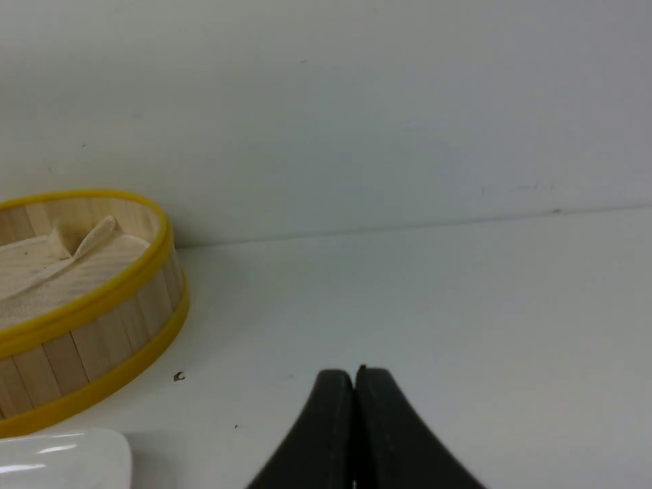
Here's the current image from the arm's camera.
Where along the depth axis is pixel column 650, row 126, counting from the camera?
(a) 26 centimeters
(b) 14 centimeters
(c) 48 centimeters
(c)
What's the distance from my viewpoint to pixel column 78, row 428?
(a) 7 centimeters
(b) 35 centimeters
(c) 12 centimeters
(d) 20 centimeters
(b)
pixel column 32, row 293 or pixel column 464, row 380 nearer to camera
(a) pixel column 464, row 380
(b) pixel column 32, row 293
(a)
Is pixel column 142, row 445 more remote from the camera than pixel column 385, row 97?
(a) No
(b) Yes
(a)
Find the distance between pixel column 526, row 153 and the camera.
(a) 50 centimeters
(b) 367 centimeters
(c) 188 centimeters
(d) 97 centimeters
(a)
